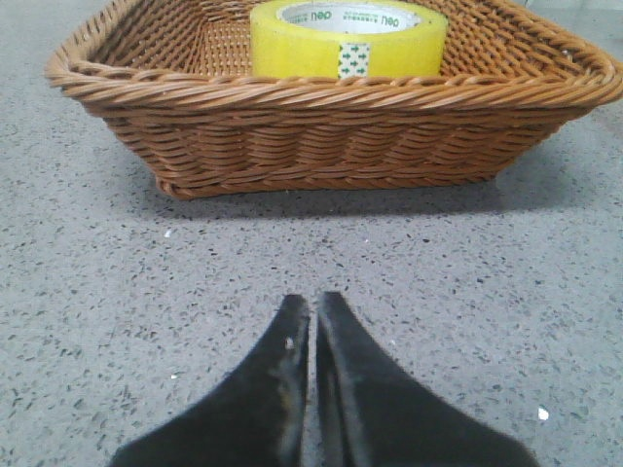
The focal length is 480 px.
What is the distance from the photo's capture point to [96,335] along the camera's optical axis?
16.7cm

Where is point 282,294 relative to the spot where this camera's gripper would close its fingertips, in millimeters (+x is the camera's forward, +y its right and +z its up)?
(69, -11, 2)

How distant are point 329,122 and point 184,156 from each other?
6.6 centimetres

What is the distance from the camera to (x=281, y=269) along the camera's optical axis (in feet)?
0.65

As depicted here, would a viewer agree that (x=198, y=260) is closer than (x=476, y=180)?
Yes

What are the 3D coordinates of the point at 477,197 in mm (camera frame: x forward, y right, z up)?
(243, 84, 8)

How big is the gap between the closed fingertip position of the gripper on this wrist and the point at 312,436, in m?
0.04

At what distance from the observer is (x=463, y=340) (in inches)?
6.69

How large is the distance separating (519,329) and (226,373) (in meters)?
0.10

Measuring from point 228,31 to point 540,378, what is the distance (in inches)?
14.68

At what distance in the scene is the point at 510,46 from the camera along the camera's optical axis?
28.1 cm

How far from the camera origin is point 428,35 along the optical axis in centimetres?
24.9

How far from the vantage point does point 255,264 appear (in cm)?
19.9

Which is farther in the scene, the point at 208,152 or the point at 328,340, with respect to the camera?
the point at 208,152

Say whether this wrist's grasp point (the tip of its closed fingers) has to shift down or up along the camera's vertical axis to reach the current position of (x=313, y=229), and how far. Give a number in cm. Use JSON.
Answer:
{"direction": "up", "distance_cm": 2.6}

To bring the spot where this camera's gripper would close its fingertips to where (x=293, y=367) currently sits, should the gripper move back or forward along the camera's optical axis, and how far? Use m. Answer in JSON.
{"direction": "back", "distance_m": 0.039}

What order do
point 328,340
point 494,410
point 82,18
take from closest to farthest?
1. point 328,340
2. point 494,410
3. point 82,18

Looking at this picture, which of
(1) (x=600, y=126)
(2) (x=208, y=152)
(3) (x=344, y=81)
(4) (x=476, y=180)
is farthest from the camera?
(1) (x=600, y=126)

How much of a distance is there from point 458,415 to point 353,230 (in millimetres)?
157

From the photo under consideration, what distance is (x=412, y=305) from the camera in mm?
183

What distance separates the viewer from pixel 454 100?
18.2 centimetres

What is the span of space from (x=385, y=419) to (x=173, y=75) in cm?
15.0

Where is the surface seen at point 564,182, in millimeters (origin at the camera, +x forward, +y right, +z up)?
(259, 135, 17)

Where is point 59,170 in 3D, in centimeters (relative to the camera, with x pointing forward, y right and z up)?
(25.4, -13.2, 2.3)

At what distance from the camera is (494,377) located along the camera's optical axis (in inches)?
6.21

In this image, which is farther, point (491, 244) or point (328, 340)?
point (491, 244)

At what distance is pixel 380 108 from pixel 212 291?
9.5cm
